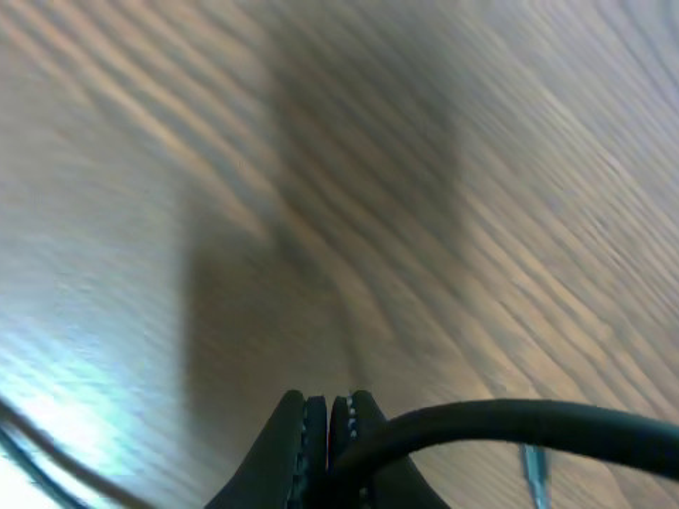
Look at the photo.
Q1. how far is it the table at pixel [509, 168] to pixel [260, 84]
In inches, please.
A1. 4.5

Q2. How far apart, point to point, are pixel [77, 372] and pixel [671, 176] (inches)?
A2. 11.2

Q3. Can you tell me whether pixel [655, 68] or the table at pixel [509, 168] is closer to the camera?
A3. table at pixel [509, 168]

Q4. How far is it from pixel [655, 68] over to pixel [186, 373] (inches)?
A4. 10.7

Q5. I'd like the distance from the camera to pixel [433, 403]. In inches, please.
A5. 7.3

